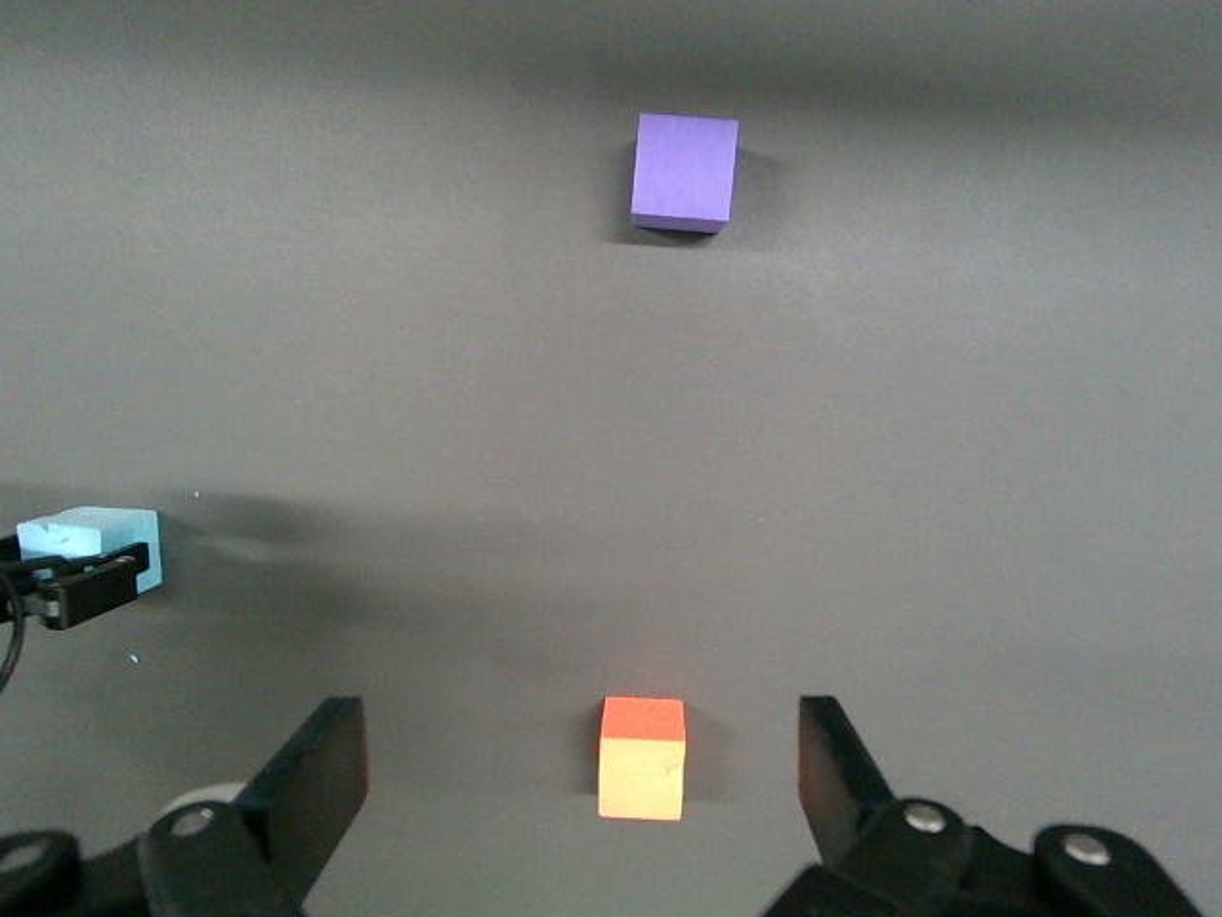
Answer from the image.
[request] Determine the physical width of the orange block. Tell me briefly.
[reply] The physical width of the orange block comes out to 6.1 cm.
[request] I'd like the distance from the camera to the orange block. Tell me briefly.
[reply] The camera is separated from the orange block by 52.1 cm.
